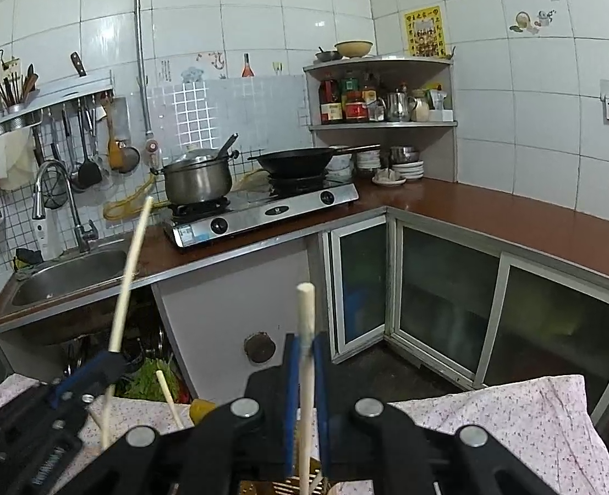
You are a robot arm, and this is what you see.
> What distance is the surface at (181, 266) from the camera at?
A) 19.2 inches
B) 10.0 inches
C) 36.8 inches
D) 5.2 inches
C
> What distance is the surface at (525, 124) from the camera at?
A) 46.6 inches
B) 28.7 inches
A
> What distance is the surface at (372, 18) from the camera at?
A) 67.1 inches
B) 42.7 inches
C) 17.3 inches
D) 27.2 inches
A
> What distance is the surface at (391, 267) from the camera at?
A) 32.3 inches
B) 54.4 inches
B
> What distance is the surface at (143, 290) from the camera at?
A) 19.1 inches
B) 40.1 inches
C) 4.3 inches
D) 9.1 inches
B
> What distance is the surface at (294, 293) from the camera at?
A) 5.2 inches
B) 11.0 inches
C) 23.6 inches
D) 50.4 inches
D
